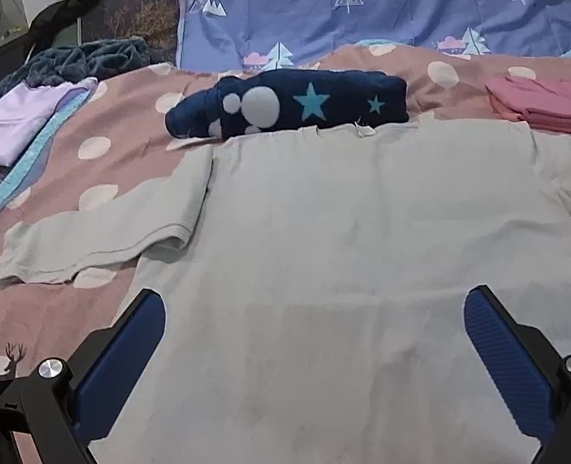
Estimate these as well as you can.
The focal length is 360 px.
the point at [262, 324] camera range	277 millimetres
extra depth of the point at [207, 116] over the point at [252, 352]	281 millimetres
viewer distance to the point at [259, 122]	541 millimetres
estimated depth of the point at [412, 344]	241 millimetres
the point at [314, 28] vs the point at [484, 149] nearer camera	the point at [484, 149]
